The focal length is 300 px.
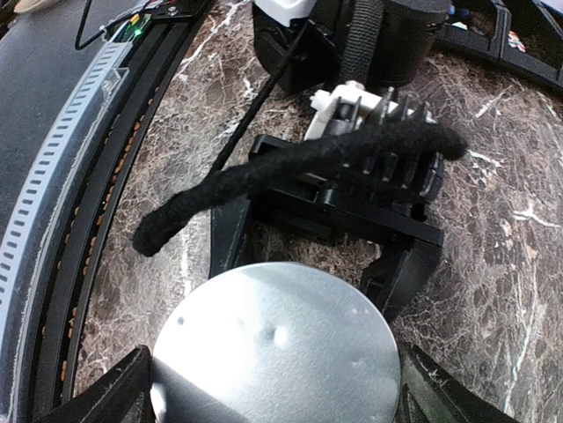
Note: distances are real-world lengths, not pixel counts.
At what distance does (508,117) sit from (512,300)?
20.6cm

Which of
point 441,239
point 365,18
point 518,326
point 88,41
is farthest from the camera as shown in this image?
point 88,41

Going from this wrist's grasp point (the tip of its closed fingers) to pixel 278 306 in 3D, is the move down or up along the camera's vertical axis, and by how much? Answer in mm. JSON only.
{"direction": "up", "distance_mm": 23}

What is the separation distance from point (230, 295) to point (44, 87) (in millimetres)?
390

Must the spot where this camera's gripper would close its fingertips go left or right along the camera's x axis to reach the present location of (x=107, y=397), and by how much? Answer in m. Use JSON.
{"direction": "left", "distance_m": 0.044}

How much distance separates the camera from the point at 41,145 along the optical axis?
249mm

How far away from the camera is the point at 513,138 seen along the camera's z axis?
9.70 inches

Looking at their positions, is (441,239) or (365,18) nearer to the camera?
(365,18)

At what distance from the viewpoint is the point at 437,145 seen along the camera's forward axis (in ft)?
0.203

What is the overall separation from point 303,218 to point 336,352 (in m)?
0.102

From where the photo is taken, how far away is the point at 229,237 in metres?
0.143

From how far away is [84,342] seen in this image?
0.180 meters

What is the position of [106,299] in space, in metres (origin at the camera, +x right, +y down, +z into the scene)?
(-0.123, 0.064, 0.194)

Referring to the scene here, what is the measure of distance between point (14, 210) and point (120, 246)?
0.140 metres

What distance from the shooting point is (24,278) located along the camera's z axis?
0.638 feet

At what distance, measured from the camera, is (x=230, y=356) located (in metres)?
0.083

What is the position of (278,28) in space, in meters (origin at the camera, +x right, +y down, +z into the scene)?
(0.004, -0.129, 0.187)

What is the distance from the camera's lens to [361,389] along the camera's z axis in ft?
0.265

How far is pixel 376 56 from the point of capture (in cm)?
13.7

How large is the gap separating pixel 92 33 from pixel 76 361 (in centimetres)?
41.1

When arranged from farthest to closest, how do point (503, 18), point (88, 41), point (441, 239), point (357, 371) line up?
point (88, 41) > point (503, 18) > point (441, 239) > point (357, 371)

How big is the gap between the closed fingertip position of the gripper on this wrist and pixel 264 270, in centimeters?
3.3

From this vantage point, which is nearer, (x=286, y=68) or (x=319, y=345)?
(x=319, y=345)

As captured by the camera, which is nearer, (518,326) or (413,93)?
(518,326)

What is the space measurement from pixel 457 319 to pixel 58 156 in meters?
0.376

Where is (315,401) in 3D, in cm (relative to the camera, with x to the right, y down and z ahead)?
(1.3, 5.7, 7.9)

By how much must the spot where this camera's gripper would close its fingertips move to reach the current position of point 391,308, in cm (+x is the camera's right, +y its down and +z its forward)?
(5.7, -0.5, 4.1)
